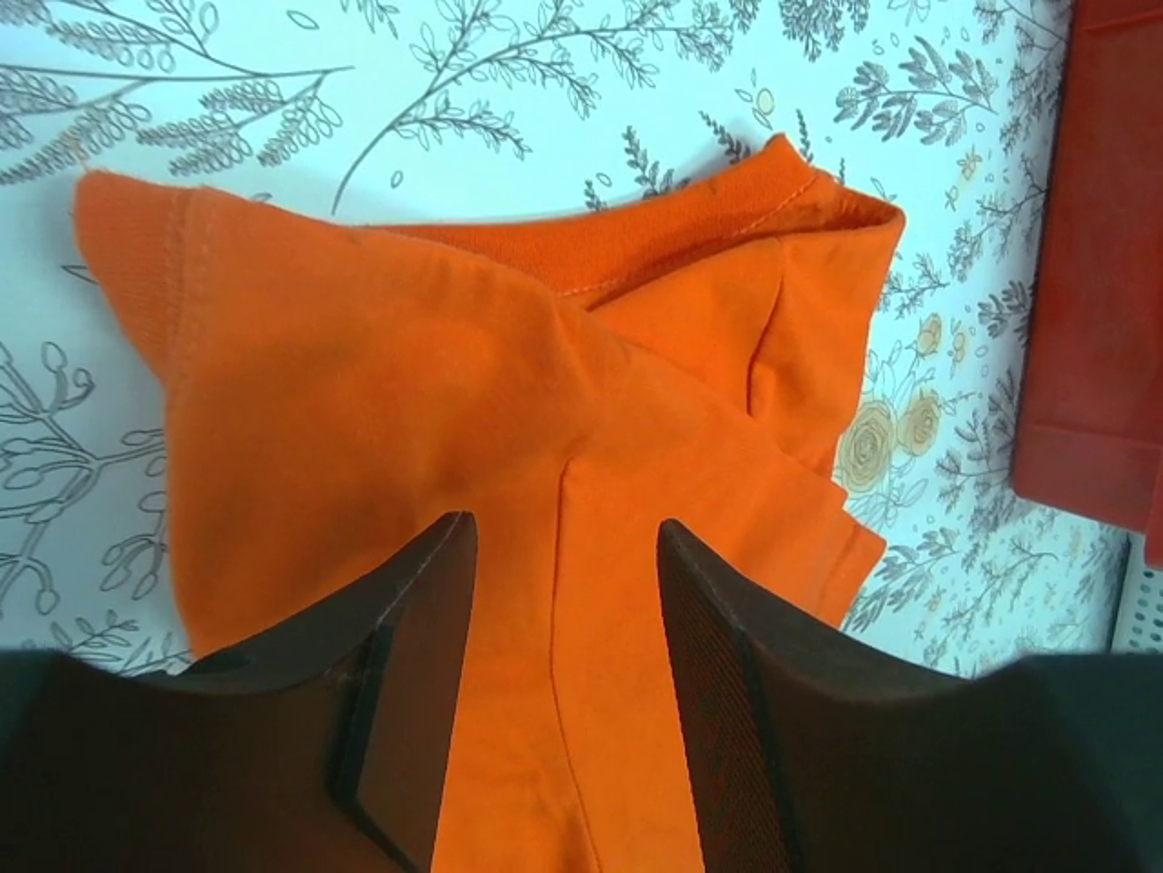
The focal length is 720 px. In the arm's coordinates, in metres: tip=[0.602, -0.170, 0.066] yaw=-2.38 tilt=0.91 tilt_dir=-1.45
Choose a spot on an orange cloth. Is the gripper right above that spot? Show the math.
Orange cloth: pixel (584, 381)
Going straight down, the gripper lands at: (486, 498)
Offset right in the picture ≈ 0.022 m
Offset up in the picture ≈ 0.029 m
Picture right, in the arm's axes = (cos(yaw), sin(yaw)) = (cos(-2.38), sin(-2.38)) = (-0.724, -0.690)
Picture up, in the arm's axes = (-sin(yaw), cos(yaw)) = (0.690, -0.724)
Move = offset right × picture right + offset up × picture up = 0.022 × (-0.724, -0.690) + 0.029 × (0.690, -0.724) = (0.004, -0.036) m
Goal = tip + move = (0.602, -0.170) + (0.004, -0.036) = (0.606, -0.206) m
Distance to move = √(0.004² + (-0.036)²) = 0.036 m
Lined up (within 0.02 m)? 0.036 ≥ 0.02, so no
